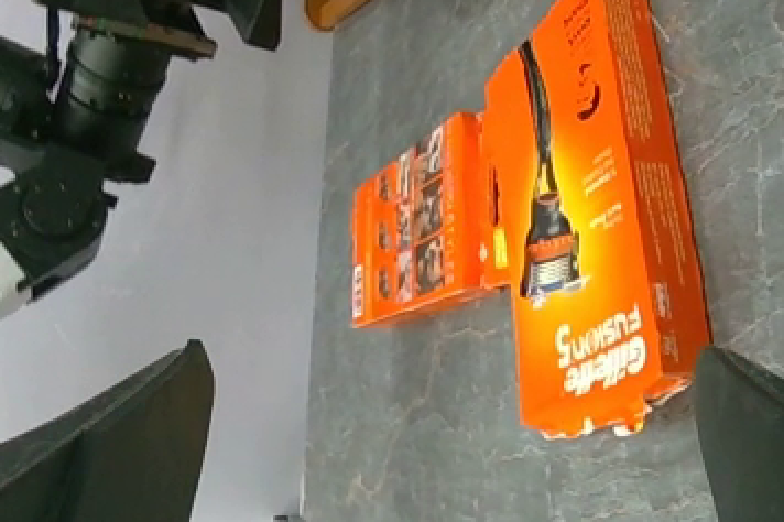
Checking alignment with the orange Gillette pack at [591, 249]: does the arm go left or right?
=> right
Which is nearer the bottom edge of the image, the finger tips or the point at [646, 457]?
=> the point at [646, 457]
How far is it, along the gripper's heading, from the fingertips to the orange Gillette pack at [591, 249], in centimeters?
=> 14.0
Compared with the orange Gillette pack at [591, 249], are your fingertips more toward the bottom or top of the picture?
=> bottom
